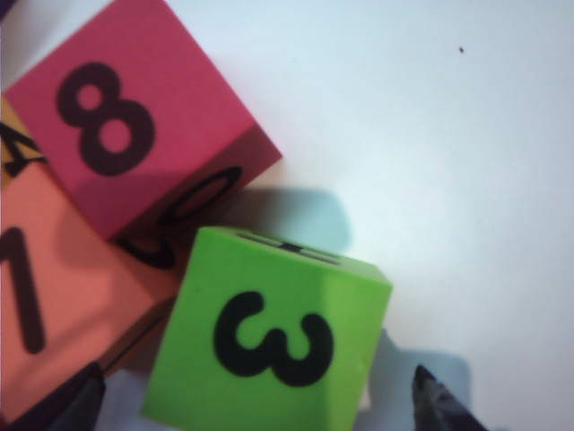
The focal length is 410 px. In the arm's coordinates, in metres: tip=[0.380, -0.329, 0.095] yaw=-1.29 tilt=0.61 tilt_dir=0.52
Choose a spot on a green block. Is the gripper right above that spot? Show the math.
Green block: pixel (272, 336)
Going straight down, the gripper lands at: (258, 374)
Offset right in the image: about 0.004 m
Offset up in the image: about 0.009 m
Image right, in the arm's axes = (cos(yaw), sin(yaw)) = (cos(-1.29), sin(-1.29)) = (0.277, -0.961)
Image up, in the arm's axes = (-sin(yaw), cos(yaw)) = (0.961, 0.277)
Move = offset right * image right + offset up * image up = 0.004 * (0.277, -0.961) + 0.009 * (0.961, 0.277) = (0.010, -0.001) m
Target = tip + move = (0.380, -0.329) + (0.010, -0.001) = (0.390, -0.330) m
Length of the move = sqrt(0.010^2 + (-0.001)^2) = 0.010 m
Lined up (within 0.02 m)? 0.010 < 0.02, so yes
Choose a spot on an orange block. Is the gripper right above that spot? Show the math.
Orange block: pixel (81, 301)
Going straight down, the gripper lands at: (258, 374)
Offset right in the image: about -0.046 m
Offset up in the image: about 0.016 m
Image right, in the arm's axes = (cos(yaw), sin(yaw)) = (cos(-1.29), sin(-1.29)) = (0.277, -0.961)
Image up, in the arm's axes = (-sin(yaw), cos(yaw)) = (0.961, 0.277)
Move = offset right * image right + offset up * image up = -0.046 * (0.277, -0.961) + 0.016 * (0.961, 0.277) = (0.003, 0.049) m
Target = tip + move = (0.380, -0.329) + (0.003, 0.049) = (0.383, -0.280) m
Length of the move = sqrt(0.003^2 + 0.049^2) = 0.049 m
Lined up (within 0.02 m)? 0.049 >= 0.02, so no
